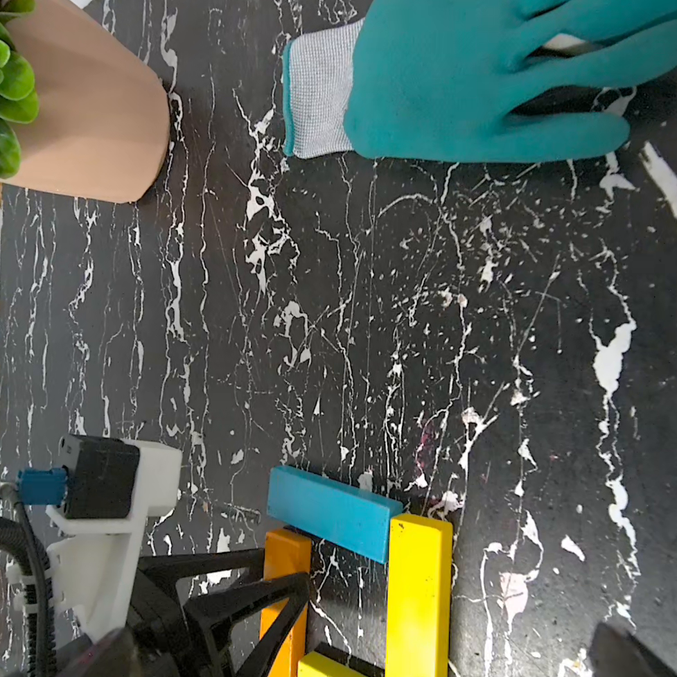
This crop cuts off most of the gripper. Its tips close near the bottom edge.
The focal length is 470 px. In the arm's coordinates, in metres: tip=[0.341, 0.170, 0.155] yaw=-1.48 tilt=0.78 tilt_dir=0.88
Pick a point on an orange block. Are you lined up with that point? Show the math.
Orange block: at (288, 547)
Going straight down, the gripper lands at: (553, 521)
Gap right in the image ≈ -0.152 m
Gap up in the image ≈ -0.031 m
Image right, in the arm's axes = (cos(yaw), sin(yaw)) = (cos(-1.48), sin(-1.48)) = (0.091, -0.996)
Image up, in the arm's axes = (-sin(yaw), cos(yaw)) = (0.996, 0.091)
Move = gap right · image right + gap up · image up = -0.152 · (0.091, -0.996) + (-0.031) · (0.996, 0.091) = (-0.045, 0.149) m
Goal = tip + move = (0.341, 0.170) + (-0.045, 0.149) = (0.296, 0.319) m
Length of the move = √((-0.045)² + 0.149²) = 0.156 m
Lined up (within 0.02 m)? 0.156 ≥ 0.02, so no
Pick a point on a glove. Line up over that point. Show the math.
Glove: at (409, 84)
Going straight down, the gripper lands at: (553, 521)
Gap right in the image ≈ -0.059 m
Gap up in the image ≈ 0.200 m
Image right, in the arm's axes = (cos(yaw), sin(yaw)) = (cos(-1.48), sin(-1.48)) = (0.091, -0.996)
Image up, in the arm's axes = (-sin(yaw), cos(yaw)) = (0.996, 0.091)
Move = gap right · image right + gap up · image up = -0.059 · (0.091, -0.996) + 0.200 · (0.996, 0.091) = (0.194, 0.077) m
Goal = tip + move = (0.341, 0.170) + (0.194, 0.077) = (0.535, 0.247) m
Length of the move = √(0.194² + 0.077²) = 0.209 m
Already lined up (within 0.02 m)? 0.209 ≥ 0.02, so no
